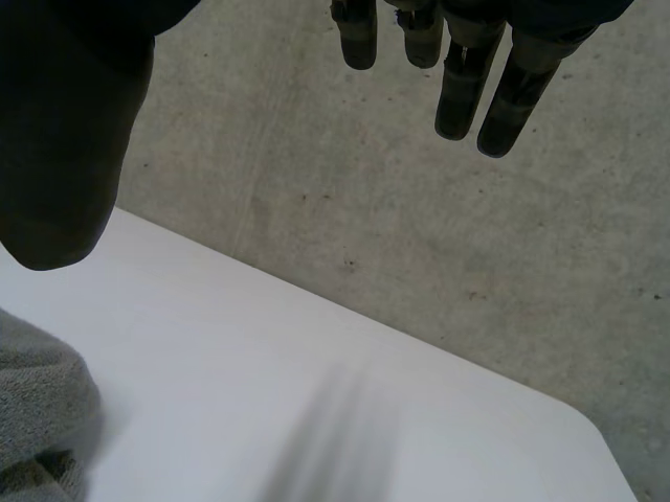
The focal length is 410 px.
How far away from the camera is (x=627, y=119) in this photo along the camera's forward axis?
0.546 m

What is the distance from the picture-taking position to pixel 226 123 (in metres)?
0.700

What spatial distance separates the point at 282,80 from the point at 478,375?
56.3 centimetres

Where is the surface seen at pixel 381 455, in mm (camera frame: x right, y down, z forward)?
(53, 219, 432)

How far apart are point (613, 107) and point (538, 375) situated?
411 mm

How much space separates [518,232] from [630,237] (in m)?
0.148

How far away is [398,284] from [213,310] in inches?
11.72

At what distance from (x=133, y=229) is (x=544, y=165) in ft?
2.218

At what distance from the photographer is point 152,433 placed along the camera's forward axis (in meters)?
0.366

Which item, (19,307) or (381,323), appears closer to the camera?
(19,307)

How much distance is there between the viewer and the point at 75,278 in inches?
21.06

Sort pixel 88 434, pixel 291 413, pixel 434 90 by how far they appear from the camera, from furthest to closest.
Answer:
pixel 434 90 → pixel 291 413 → pixel 88 434

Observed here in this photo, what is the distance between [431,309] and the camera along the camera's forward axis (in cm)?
67.8

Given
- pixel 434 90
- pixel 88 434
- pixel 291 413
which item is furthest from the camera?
pixel 434 90

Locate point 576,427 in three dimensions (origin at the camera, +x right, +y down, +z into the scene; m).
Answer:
(0.358, 0.262, 0.596)

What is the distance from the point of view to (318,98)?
0.649 m

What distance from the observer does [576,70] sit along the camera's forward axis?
1.802ft

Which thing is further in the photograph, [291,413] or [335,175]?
[335,175]

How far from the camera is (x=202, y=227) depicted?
758 mm

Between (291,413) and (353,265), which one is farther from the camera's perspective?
(353,265)

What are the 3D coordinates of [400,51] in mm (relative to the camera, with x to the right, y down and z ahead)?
(101, -288, 602)

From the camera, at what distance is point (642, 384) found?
24.26 inches

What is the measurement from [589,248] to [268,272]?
512 millimetres
